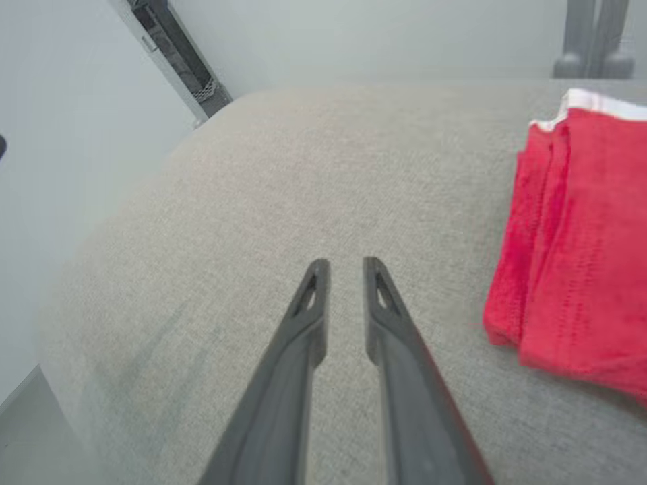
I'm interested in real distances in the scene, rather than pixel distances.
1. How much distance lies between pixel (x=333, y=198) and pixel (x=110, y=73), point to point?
74.3 cm
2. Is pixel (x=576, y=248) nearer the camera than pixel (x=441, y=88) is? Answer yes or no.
yes
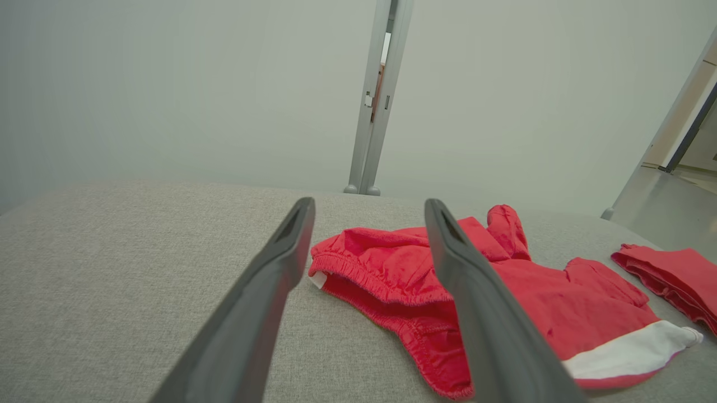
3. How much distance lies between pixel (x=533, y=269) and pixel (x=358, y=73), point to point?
56.0 cm
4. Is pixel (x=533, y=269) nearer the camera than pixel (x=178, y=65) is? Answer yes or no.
yes
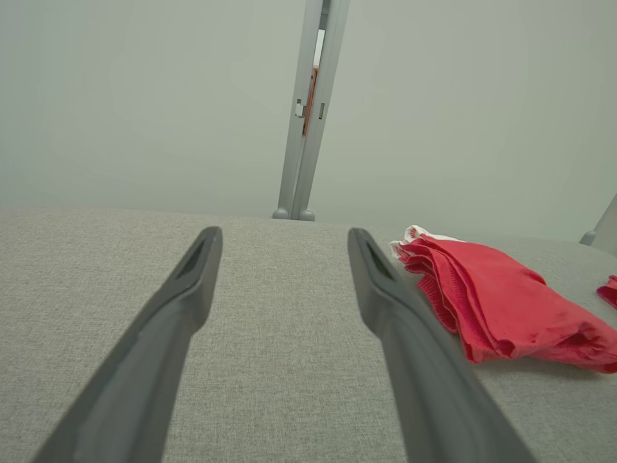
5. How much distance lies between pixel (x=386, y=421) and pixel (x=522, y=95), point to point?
84.4 cm
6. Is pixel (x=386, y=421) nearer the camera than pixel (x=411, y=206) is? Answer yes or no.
yes
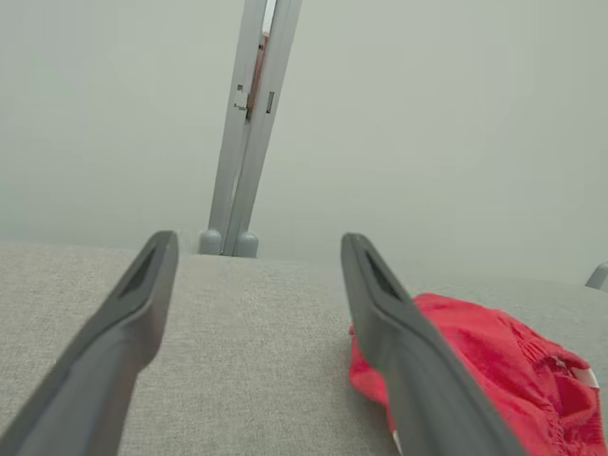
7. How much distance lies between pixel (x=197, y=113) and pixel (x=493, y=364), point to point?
53.6 cm
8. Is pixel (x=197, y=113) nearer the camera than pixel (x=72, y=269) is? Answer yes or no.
no
